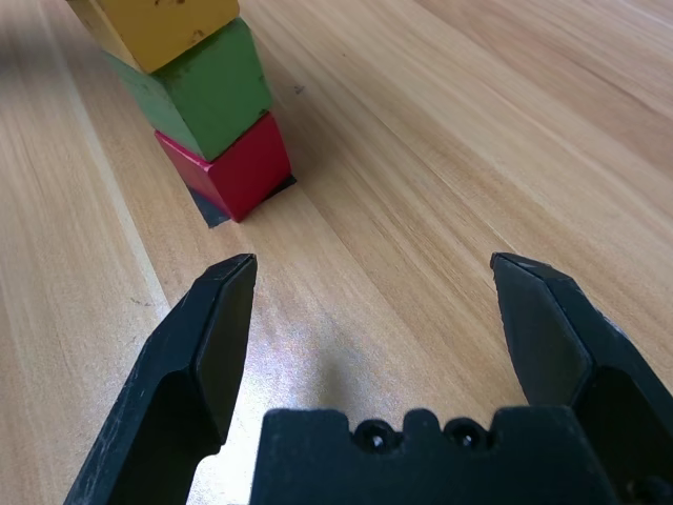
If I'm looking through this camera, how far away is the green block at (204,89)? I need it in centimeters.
15.0 centimeters
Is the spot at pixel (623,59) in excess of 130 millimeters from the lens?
Yes
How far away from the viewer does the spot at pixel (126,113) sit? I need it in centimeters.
24.8 centimeters
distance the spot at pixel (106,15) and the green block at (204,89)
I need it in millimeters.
42 millimeters
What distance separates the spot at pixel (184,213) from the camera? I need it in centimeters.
20.5 centimeters
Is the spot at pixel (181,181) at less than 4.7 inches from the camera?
No
